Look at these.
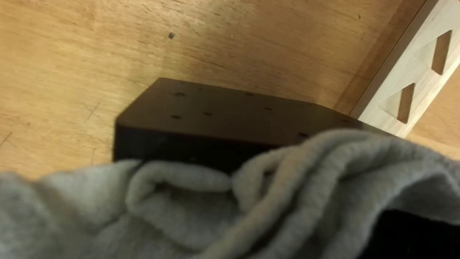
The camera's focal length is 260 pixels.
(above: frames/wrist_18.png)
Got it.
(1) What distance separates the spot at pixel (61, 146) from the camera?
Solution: 20.8 centimeters
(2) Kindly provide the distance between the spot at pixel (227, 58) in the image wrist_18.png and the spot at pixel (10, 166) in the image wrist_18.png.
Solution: 19.0 centimeters
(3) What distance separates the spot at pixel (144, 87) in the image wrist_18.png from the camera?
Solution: 20.4 centimeters
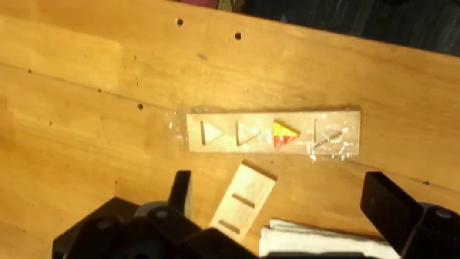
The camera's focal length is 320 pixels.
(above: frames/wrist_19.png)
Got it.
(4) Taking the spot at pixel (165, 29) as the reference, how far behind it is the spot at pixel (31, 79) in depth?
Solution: 7.3 centimeters
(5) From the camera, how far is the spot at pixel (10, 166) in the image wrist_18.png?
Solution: 20.7 centimeters
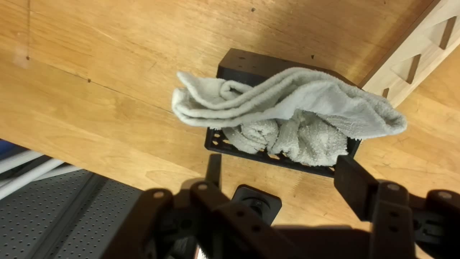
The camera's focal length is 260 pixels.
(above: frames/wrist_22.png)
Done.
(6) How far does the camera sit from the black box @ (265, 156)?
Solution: 25.2 centimeters
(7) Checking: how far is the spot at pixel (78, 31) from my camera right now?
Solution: 34.4 centimeters
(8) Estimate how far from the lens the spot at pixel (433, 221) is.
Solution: 11.1 centimeters
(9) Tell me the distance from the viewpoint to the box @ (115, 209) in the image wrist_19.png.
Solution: 49.2 centimeters
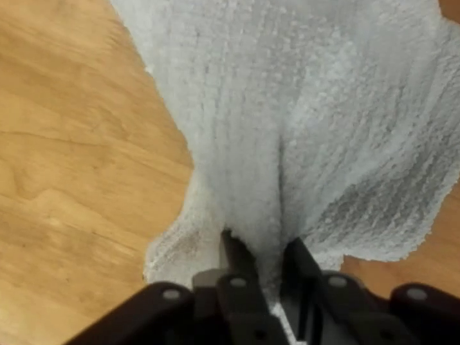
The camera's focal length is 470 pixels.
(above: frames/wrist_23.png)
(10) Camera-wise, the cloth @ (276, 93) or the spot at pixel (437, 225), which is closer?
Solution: The cloth @ (276, 93)
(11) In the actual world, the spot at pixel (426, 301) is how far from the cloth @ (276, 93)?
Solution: 7.0 centimeters
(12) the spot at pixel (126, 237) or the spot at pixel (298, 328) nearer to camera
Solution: The spot at pixel (298, 328)
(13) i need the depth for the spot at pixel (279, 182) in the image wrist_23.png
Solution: 15.1 centimeters
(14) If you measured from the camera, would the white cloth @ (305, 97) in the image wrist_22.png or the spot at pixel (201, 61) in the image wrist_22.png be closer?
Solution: The white cloth @ (305, 97) in the image wrist_22.png
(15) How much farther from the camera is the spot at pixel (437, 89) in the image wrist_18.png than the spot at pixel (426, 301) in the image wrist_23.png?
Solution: 10.6 centimeters
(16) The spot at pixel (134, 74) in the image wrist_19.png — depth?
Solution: 45.2 centimeters
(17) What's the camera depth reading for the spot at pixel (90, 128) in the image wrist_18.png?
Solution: 20.7 centimeters
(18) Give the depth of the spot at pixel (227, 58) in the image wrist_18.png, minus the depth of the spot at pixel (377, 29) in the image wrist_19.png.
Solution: -93.5 centimeters
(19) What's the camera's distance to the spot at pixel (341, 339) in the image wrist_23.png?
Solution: 10.5 centimeters
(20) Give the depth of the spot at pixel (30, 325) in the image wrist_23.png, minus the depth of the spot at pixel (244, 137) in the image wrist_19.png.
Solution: -5.7 centimeters
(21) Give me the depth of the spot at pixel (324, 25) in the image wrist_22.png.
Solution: 31.7 centimeters
